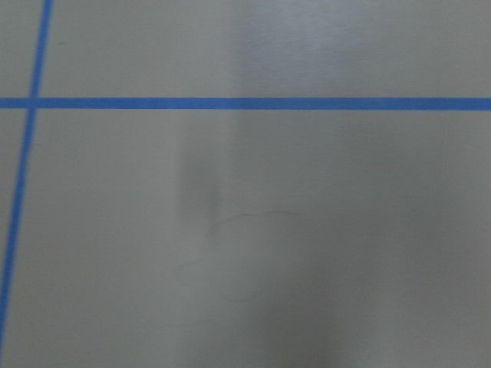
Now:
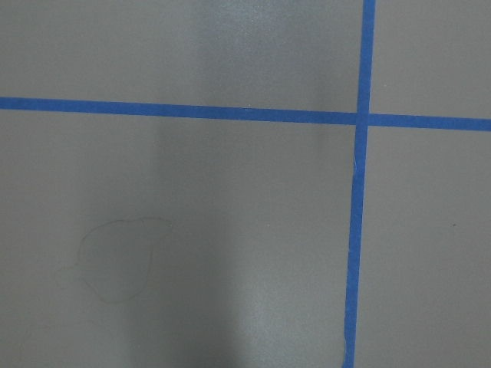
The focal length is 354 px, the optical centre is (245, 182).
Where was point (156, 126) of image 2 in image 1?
[269, 121]
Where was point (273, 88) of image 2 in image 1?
[389, 78]
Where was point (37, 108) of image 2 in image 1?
[156, 108]
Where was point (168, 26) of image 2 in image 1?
[281, 26]
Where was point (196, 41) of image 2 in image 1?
[308, 38]
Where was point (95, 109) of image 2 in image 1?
[210, 106]
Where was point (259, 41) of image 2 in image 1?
[372, 33]
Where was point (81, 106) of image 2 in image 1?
[197, 104]
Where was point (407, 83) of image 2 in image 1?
out of view
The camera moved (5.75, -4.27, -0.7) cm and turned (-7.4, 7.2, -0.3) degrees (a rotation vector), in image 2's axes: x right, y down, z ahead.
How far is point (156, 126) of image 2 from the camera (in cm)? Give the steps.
Same point in image 1: (269, 121)
Lens distortion: small
Corrected for the turn = (269, 121) rotated by (7.4, -7.2, 0.3) degrees = (225, 73)
Disparity in x = 225 − 156 = 69 px
Pixels from centre = 225 − 245 = -20 px
Depth = (focal length × move right − pixels from centre × move ahead) ÷ disparity = (354 × 5.75 − (-20) × (-0.7)) ÷ 69 = (2035.5 − 14) ÷ 69 = 2021.5 ÷ 69 = 29.3 cm
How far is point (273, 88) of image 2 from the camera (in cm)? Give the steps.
Same point in image 1: (389, 78)
Lens distortion: small
Corrected for the turn = (389, 78) rotated by (7.4, -7.2, 0.3) degrees = (345, 32)
Disparity in x = 345 − 273 = 72 px
Pixels from centre = 345 − 245 = 100 px
Depth = (focal length × move right − pixels from centre × move ahead) ÷ disparity = (354 × 5.75 − 100 × (-0.7)) ÷ 72 = (2035.5 − (-70)) ÷ 72 = 2105.5 ÷ 72 = 29.2 cm
